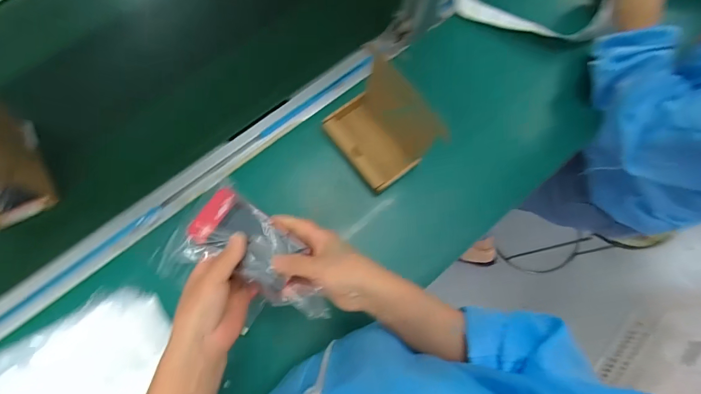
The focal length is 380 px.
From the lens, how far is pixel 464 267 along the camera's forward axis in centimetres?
131.7

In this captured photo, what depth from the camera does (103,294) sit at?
498 mm

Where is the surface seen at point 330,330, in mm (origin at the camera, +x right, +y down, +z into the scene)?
(-26, 173, 494)

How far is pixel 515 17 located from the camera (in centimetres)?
64.6

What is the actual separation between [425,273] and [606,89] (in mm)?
397

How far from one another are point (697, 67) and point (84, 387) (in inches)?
38.12

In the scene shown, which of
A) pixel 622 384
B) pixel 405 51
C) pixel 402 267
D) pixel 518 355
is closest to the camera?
pixel 518 355

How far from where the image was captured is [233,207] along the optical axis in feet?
1.32

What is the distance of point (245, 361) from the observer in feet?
1.58

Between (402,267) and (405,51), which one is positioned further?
(405,51)

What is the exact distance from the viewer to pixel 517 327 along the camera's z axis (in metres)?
0.34

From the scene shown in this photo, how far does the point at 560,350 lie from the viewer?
1.084ft

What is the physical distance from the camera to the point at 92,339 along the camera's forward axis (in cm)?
48.0

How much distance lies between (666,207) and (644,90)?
1.057 feet

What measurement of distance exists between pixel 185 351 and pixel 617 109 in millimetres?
648

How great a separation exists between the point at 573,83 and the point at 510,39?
127 millimetres

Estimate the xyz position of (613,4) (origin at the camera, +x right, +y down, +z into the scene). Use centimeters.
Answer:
(42.4, -31.2, 61.2)

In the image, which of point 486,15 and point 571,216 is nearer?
point 486,15

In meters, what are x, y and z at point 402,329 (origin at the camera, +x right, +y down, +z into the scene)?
(0.046, 0.119, 0.340)

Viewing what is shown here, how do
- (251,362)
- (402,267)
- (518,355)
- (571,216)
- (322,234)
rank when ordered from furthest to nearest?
(571,216) → (402,267) → (251,362) → (322,234) → (518,355)

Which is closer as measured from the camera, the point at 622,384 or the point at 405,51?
the point at 405,51

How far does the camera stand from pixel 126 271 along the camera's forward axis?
20.03 inches

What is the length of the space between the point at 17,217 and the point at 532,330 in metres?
0.64
